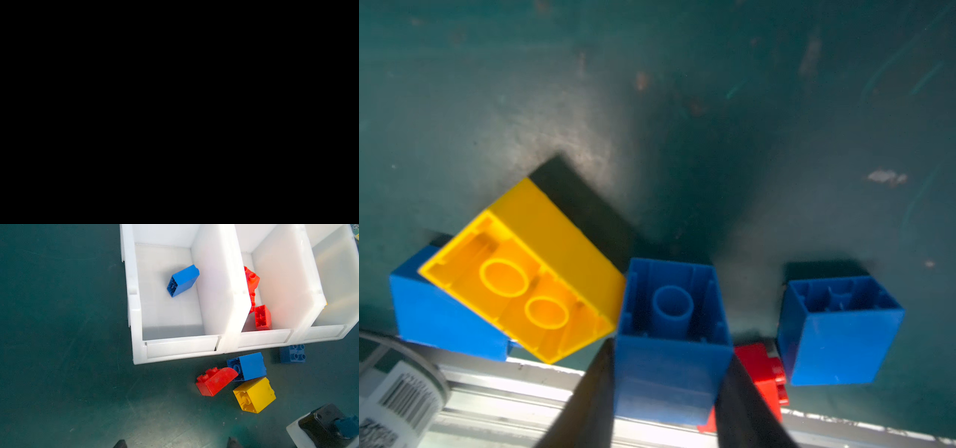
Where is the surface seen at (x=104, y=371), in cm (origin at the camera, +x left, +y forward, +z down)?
(9.2, 19.7, 4.1)

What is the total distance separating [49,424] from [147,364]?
0.397 feet

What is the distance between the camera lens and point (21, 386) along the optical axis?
0.171 meters

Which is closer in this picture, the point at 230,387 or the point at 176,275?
the point at 176,275

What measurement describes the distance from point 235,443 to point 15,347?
0.235m

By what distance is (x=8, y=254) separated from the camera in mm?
197

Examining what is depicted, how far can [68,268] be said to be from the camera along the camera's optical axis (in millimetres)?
212

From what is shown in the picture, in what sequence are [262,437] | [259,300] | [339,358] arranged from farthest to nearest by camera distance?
[339,358] → [259,300] → [262,437]

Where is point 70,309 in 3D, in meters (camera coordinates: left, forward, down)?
(0.134, 0.202, -0.030)

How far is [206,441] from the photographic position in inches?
8.41

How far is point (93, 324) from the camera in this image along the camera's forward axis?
205mm

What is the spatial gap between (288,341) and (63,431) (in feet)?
1.026

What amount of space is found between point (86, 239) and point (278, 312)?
29.8 centimetres

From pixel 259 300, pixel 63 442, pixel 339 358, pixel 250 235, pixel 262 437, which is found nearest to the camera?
pixel 63 442

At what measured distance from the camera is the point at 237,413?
235 millimetres

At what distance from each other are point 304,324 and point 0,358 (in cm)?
37.4

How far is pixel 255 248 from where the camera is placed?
29.8 cm

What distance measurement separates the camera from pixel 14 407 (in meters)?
0.166

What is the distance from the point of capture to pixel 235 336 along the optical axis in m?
0.203

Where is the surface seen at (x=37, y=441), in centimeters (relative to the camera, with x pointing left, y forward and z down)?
(15.0, 16.4, 10.5)

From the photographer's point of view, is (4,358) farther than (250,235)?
No

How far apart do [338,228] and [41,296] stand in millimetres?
455

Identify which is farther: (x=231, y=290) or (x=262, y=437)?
(x=262, y=437)
